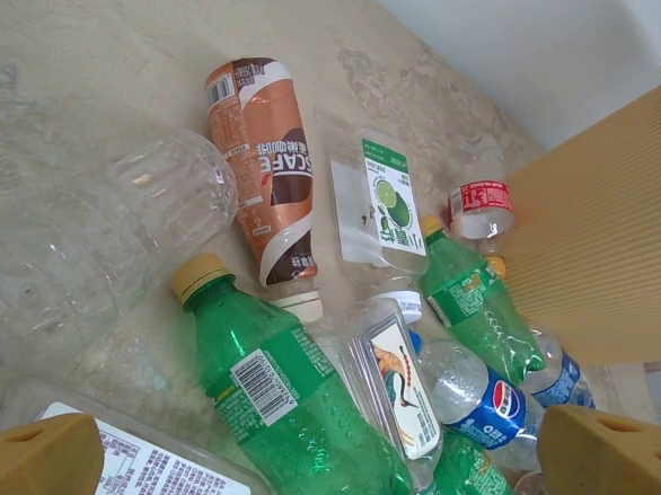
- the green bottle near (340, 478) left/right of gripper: right
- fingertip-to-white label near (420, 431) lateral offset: 6 cm to the right
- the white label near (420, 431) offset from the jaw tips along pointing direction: 11 cm
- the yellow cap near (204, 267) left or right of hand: left
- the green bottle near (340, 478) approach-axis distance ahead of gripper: 6 cm
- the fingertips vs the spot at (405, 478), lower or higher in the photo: higher
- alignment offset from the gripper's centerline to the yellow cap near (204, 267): 6 cm to the left and 3 cm down
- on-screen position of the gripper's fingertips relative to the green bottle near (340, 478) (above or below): above
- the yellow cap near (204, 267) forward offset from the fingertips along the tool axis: 14 cm
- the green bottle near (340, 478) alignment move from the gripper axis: 1 cm to the right and 10 cm down
